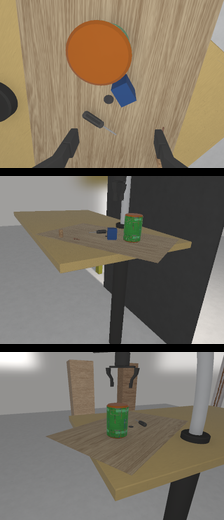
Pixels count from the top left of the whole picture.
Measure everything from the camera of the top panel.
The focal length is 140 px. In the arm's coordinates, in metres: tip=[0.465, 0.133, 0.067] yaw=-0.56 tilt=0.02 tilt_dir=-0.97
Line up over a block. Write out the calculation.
Block: at (124, 91)
Where the gripper would land: (121, 85)
Offset right in the image ≈ 0.006 m
Offset up in the image ≈ -0.011 m
Image right, in the arm's axes = (cos(yaw), sin(yaw)) = (cos(-0.56), sin(-0.56)) = (0.847, -0.531)
Image up, in the arm's axes = (-sin(yaw), cos(yaw)) = (0.531, 0.847)
Move = offset right × image right + offset up × image up = 0.006 × (0.847, -0.531) + (-0.011) × (0.531, 0.847) = (-0.001, -0.013) m
Target = tip + move = (0.465, 0.133) + (-0.001, -0.013) = (0.464, 0.120) m
Length of the move = √((-0.001)² + (-0.013)²) = 0.013 m
Lined up before moving (within 0.02 m)? 0.013 < 0.02, so yes
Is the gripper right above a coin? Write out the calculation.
Coin: at (108, 99)
Where the gripper would land: (121, 85)
Offset right in the image ≈ -0.028 m
Offset up in the image ≈ -0.052 m
Image right, in the arm's axes = (cos(yaw), sin(yaw)) = (cos(-0.56), sin(-0.56)) = (0.847, -0.531)
Image up, in the arm's axes = (-sin(yaw), cos(yaw)) = (0.531, 0.847)
Move = offset right × image right + offset up × image up = -0.028 × (0.847, -0.531) + (-0.052) × (0.531, 0.847) = (-0.051, -0.029) m
Target = tip + move = (0.465, 0.133) + (-0.051, -0.029) = (0.414, 0.104) m
Length of the move = √((-0.051)² + (-0.029)²) = 0.059 m
Lined up (within 0.02 m)? 0.059 ≥ 0.02, so no
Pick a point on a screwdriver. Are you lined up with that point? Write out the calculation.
Screwdriver: at (95, 121)
Where the gripper would land: (121, 85)
Offset right in the image ≈ -0.057 m
Offset up in the image ≈ -0.096 m
Image right, in the arm's axes = (cos(yaw), sin(yaw)) = (cos(-0.56), sin(-0.56)) = (0.847, -0.531)
Image up, in the arm's axes = (-sin(yaw), cos(yaw)) = (0.531, 0.847)
Move = offset right × image right + offset up × image up = -0.057 × (0.847, -0.531) + (-0.096) × (0.531, 0.847) = (-0.099, -0.051) m
Target = tip + move = (0.465, 0.133) + (-0.099, -0.051) = (0.366, 0.082) m
Length of the move = √((-0.099)² + (-0.051)²) = 0.111 m
Lined up (within 0.02 m)? 0.111 ≥ 0.02, so no
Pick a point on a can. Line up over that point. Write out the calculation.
Can: at (99, 52)
Where the gripper would land: (121, 85)
Offset right in the image ≈ -0.021 m
Offset up in the image ≈ 0.067 m
Image right, in the arm's axes = (cos(yaw), sin(yaw)) = (cos(-0.56), sin(-0.56)) = (0.847, -0.531)
Image up, in the arm's axes = (-sin(yaw), cos(yaw)) = (0.531, 0.847)
Move = offset right × image right + offset up × image up = -0.021 × (0.847, -0.531) + 0.067 × (0.531, 0.847) = (0.018, 0.068) m
Target = tip + move = (0.465, 0.133) + (0.018, 0.068) = (0.483, 0.201) m
Length of the move = √(0.018² + 0.068²) = 0.070 m
Lined up before moving (within 0.02 m)? 0.070 ≥ 0.02, so no
